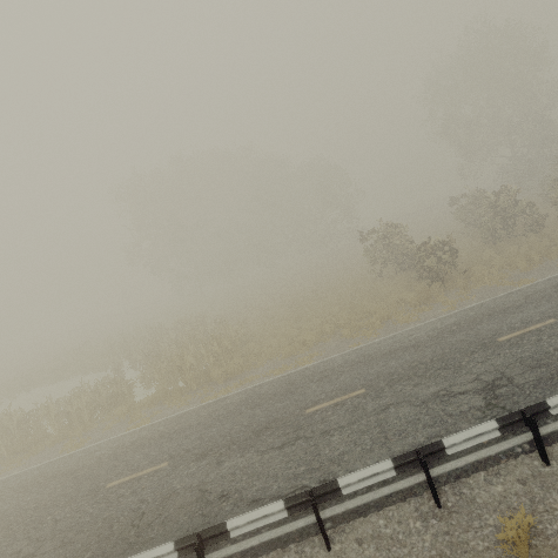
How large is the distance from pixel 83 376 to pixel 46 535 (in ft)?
72.0

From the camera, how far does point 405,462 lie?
22.9ft

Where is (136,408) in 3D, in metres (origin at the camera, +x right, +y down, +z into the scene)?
(-6.20, 5.52, 17.04)

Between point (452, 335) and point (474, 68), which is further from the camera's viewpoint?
point (474, 68)

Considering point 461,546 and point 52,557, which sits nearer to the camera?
point 461,546

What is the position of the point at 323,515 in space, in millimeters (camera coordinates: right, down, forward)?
(817, 4298, 7423)

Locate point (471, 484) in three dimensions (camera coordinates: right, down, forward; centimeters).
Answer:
(338, 357, 703)

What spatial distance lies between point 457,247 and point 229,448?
2048cm

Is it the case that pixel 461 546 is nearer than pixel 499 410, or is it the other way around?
pixel 461 546

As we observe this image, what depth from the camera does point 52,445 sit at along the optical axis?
1643cm

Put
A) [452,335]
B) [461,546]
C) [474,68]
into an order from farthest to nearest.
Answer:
[474,68] > [452,335] > [461,546]

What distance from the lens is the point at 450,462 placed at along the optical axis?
751 centimetres

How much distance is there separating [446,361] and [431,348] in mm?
1150

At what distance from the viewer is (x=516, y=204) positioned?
21.4m

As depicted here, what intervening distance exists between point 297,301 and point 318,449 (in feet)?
54.3

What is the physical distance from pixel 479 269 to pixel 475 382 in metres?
10.5

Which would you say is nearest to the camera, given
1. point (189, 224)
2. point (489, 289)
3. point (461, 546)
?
point (461, 546)

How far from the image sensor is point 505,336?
435 inches

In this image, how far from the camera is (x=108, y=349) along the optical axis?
30324 millimetres

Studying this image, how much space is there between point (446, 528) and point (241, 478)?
14.9ft

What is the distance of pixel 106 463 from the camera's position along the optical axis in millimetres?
12447
